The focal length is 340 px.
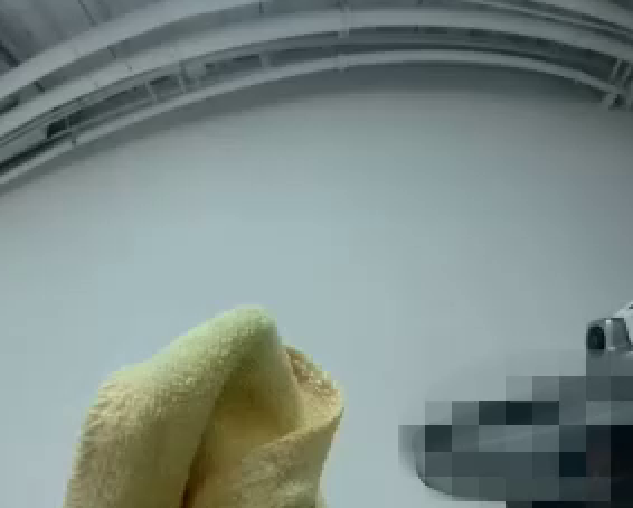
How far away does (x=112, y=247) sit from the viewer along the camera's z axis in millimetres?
1263

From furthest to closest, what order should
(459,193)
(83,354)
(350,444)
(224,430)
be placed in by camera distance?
1. (459,193)
2. (83,354)
3. (350,444)
4. (224,430)

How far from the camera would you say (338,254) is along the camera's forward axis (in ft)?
4.00

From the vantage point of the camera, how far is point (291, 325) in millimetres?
1094

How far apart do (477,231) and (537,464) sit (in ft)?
4.19

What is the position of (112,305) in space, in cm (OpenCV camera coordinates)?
(-77.1, 15.9, 114.0)

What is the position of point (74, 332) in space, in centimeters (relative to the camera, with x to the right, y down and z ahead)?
(-94.2, 25.5, 109.3)

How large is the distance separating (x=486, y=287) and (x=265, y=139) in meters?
1.03

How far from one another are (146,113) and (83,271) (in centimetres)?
77.7

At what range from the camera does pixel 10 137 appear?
1.38 meters

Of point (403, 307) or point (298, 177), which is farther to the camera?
point (298, 177)

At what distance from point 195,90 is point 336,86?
63.1 cm

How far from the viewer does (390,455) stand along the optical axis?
0.90 meters

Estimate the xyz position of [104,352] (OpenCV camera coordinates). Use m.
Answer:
(-0.781, 0.326, 1.051)

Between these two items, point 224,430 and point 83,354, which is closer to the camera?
point 224,430

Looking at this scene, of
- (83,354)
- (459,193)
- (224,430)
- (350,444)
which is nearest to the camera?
(224,430)

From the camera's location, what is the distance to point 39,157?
1.42 m

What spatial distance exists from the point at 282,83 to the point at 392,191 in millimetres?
786

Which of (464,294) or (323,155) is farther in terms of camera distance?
(323,155)

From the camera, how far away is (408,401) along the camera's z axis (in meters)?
0.98

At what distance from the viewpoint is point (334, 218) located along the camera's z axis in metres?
1.29

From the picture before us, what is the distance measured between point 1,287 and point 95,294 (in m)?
0.62

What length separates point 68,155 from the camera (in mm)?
1559
